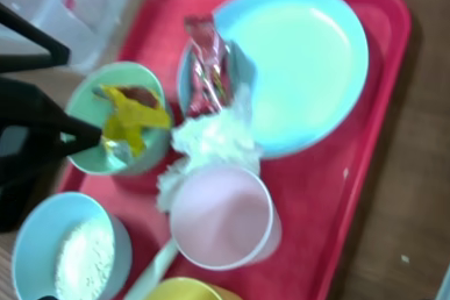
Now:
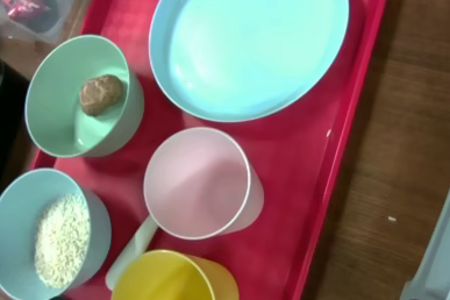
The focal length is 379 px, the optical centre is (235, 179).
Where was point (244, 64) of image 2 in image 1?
[268, 104]
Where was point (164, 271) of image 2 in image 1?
[183, 298]
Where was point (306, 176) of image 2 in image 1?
[323, 213]
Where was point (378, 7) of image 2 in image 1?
[396, 58]
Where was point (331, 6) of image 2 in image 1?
[352, 55]
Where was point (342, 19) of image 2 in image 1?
[361, 66]
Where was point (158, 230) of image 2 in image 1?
[178, 256]
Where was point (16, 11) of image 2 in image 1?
hidden
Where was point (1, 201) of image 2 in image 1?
[28, 221]
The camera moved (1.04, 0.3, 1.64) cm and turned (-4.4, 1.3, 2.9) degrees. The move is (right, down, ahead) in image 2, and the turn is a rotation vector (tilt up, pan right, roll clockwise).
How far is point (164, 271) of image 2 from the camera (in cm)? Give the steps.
Match in image 1: (183, 298)
Lens distortion: small
Without the rotation = (183, 298) rotated by (4.4, -1.3, -2.9) degrees = (181, 270)
Shift in x = 181 − 164 = 17 px
Pixels from centre = 181 − 235 = -54 px
Depth = (focal length × move right − pixels from centre × move ahead) ÷ shift = (379 × 1.04 − (-54) × 1.64) ÷ 17 = (394.16 − (-88.56)) ÷ 17 = 482.72 ÷ 17 = 28.4 cm
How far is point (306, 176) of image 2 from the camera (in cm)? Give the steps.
Match in image 1: (323, 213)
Lens distortion: small
Without the rotation = (323, 213) rotated by (4.4, -1.3, -2.9) degrees = (315, 179)
Shift in x = 315 − 306 = 9 px, too small to triangulate
Depth by eye ≈ 31.3 cm
